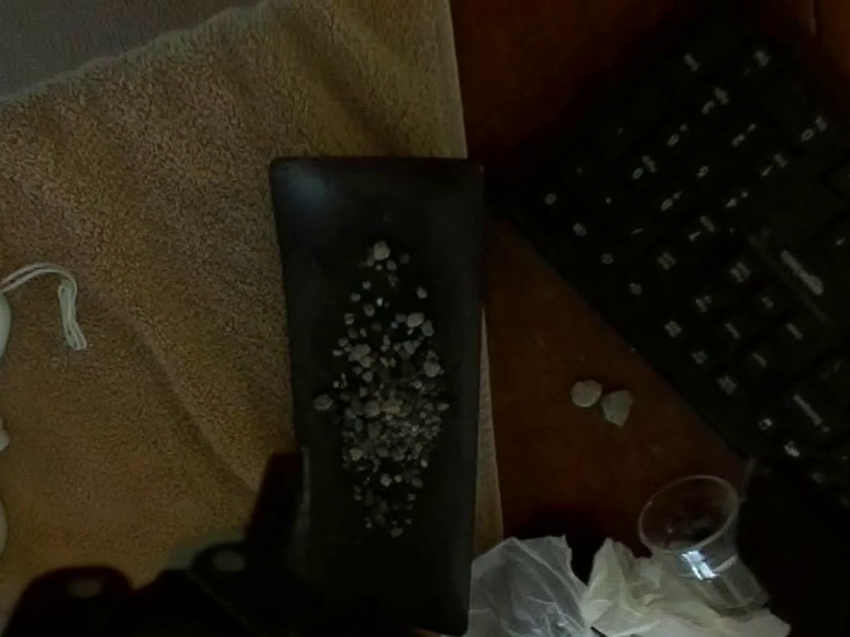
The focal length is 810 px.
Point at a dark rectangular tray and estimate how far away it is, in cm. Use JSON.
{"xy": [377, 202], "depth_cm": 37.8}
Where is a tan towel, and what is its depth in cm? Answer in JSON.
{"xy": [163, 330], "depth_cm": 44.2}
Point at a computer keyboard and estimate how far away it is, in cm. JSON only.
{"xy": [803, 276], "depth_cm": 35.7}
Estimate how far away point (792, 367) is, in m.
0.370
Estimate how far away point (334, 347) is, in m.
0.422
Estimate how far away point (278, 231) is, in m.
0.390
